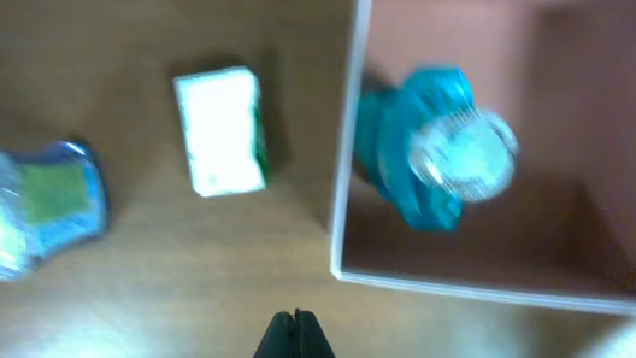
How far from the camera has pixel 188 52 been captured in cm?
30.9

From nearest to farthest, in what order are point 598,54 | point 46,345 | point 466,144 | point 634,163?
point 466,144
point 634,163
point 598,54
point 46,345

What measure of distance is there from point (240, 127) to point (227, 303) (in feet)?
0.504

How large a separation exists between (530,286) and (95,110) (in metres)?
0.357

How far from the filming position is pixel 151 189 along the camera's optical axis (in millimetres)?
321

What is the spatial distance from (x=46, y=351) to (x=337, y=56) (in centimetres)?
36.8

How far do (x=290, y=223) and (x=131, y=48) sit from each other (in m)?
0.190

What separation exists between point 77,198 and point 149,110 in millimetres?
89

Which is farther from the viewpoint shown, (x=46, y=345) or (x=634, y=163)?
(x=46, y=345)

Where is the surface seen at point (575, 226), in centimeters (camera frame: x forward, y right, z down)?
(31.7, 20.3, 3.7)

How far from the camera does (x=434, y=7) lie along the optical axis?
301 mm

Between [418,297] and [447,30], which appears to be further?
[418,297]

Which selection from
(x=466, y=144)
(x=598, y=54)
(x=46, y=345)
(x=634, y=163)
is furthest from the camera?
(x=46, y=345)

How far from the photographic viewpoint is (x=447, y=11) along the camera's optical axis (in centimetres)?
30.1

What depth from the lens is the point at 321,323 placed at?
331 mm

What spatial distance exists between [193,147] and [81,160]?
3.56 inches

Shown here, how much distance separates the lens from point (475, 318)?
328 mm

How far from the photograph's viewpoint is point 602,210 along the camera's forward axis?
0.293 meters

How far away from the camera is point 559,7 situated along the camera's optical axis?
0.986 ft

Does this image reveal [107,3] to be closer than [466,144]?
No

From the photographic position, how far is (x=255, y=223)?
32.3 centimetres

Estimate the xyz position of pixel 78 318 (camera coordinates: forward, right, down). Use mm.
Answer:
(335, -215, 126)

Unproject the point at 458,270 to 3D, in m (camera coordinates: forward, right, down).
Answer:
(0.287, 0.102, 0.067)
